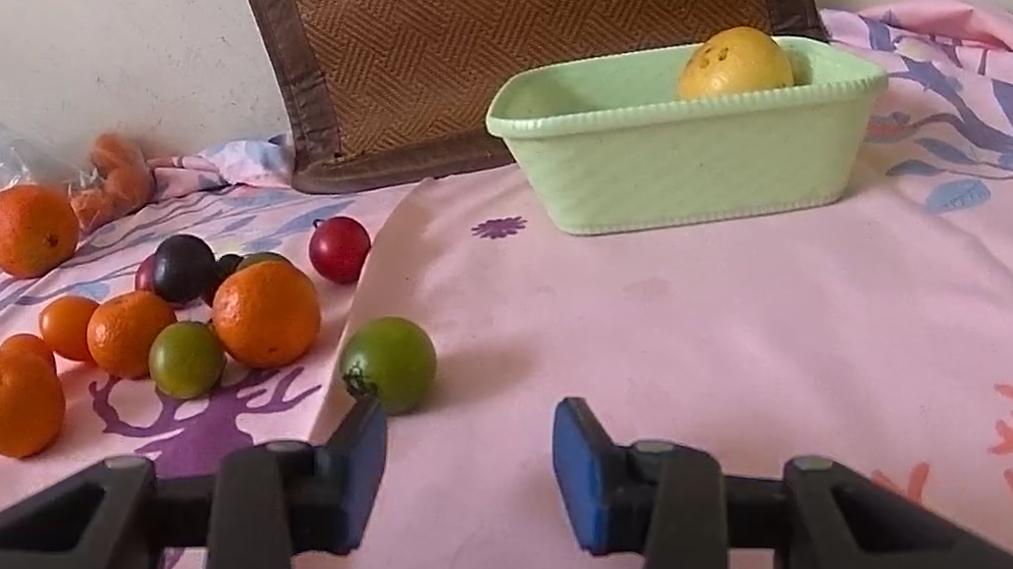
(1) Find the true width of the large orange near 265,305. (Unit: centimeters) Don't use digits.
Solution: Four centimetres
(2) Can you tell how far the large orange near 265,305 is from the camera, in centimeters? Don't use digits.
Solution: Twenty-four centimetres
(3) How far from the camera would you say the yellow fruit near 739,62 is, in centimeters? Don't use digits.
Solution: Thirty-five centimetres
